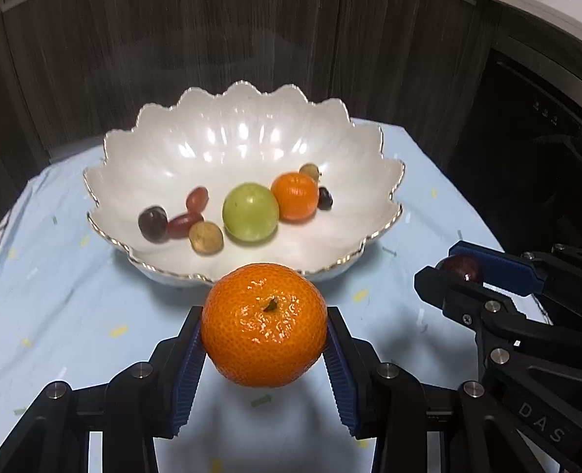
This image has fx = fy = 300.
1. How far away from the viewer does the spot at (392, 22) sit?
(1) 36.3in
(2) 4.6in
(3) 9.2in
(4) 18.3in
4
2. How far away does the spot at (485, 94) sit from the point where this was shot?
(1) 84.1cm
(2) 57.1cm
2
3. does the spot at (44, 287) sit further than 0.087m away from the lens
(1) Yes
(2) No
1
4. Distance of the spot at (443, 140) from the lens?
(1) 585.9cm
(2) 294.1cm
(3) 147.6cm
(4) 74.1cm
4
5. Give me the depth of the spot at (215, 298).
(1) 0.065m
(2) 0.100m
2
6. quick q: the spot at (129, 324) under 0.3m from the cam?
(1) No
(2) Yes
2
